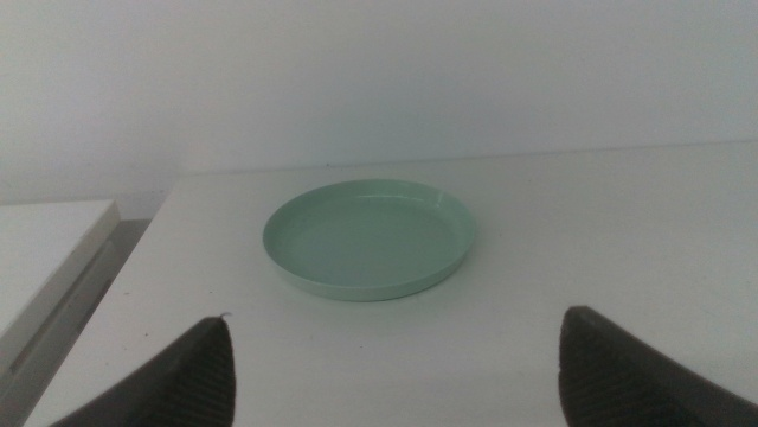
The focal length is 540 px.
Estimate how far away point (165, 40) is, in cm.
55.6
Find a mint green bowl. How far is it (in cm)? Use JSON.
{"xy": [370, 239], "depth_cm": 48.2}
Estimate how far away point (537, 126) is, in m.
0.625
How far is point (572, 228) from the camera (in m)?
0.488
